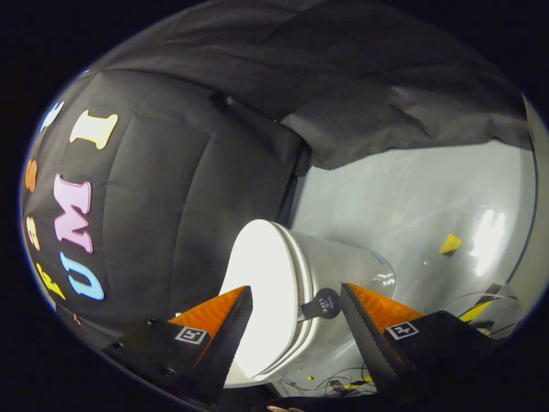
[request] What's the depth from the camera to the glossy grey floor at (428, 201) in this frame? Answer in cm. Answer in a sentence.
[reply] The glossy grey floor at (428, 201) lies at roughly 37.6 cm from the camera.
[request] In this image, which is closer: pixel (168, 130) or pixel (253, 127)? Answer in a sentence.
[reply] Between pixel (168, 130) and pixel (253, 127), the one more in the foreground is pixel (168, 130).
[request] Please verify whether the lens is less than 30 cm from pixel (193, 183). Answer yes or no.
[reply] No
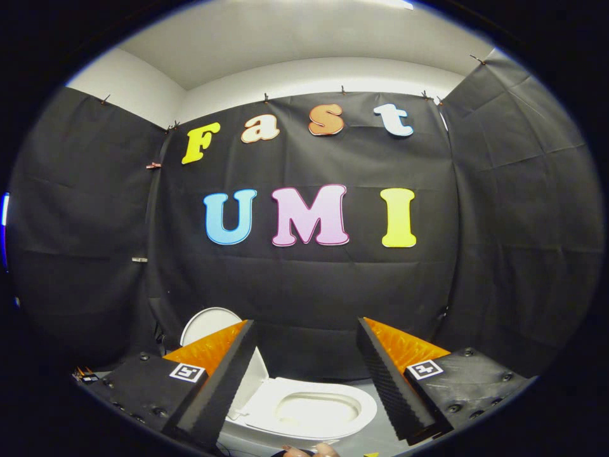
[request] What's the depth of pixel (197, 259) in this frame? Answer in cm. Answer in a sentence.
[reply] Pixel (197, 259) lies at roughly 102.2 cm from the camera.
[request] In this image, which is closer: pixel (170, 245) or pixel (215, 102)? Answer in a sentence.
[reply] Between pixel (170, 245) and pixel (215, 102), the one more in the foreground is pixel (170, 245).
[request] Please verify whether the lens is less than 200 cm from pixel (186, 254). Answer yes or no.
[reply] Yes
